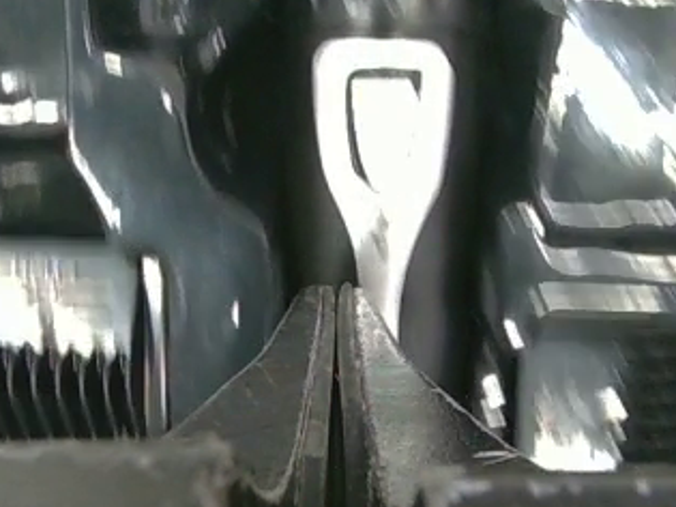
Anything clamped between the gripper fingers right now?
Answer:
No, nothing visible between them
Can you estimate how far pixel (9,368) is from the spot @ (378,138)? Reply in plain English.
Answer:
~84 mm
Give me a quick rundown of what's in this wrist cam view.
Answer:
A pale, shiny piece with a loop-shaped wide end and a narrow stem sits in the middle against a glossy black background. Dark, reflective moulded shapes surround it, with a row of dark comb-like teeth at lower left. Two dark gripper fingers come in from the bottom, and the image is somewhat blurry.
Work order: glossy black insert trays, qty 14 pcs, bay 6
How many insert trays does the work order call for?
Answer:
14 pcs
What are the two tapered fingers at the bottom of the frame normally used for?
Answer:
They're gripper fingers, used to grasp and pick up objects.
